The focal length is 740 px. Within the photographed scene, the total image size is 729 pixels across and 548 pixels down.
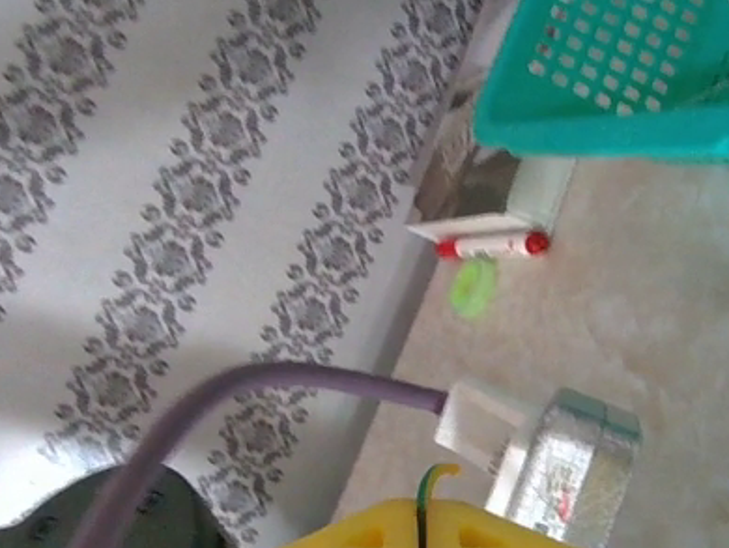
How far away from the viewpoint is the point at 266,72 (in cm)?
63.8

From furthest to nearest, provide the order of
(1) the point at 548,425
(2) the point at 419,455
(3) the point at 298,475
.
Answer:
(3) the point at 298,475 → (2) the point at 419,455 → (1) the point at 548,425

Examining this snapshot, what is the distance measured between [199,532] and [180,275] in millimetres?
491

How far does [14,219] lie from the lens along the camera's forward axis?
23.49 inches

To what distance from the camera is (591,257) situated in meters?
0.429

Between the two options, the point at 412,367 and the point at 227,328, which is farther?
the point at 227,328

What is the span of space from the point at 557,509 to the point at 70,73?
0.550 meters

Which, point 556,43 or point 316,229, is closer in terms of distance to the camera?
point 556,43

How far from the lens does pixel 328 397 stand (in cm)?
68.8

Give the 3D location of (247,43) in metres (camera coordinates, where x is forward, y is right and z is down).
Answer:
(0.631, -0.099, -0.196)

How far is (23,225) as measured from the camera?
59.9cm

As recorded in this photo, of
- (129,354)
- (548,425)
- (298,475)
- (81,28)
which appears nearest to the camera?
(548,425)

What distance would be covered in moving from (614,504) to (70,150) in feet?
1.789

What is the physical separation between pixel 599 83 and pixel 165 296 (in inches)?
15.91

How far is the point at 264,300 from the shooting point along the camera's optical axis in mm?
663

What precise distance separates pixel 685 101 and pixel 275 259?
0.383 meters

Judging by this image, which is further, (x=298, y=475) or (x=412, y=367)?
(x=298, y=475)

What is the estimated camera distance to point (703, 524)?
289 millimetres

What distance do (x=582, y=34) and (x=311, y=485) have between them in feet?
1.564

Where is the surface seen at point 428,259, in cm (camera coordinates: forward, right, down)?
(66.9, 5.9, -1.4)

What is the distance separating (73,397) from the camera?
626 millimetres

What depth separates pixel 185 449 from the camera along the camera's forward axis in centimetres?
65.7

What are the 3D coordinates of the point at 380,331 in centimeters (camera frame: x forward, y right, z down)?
(69.5, 1.6, 5.4)
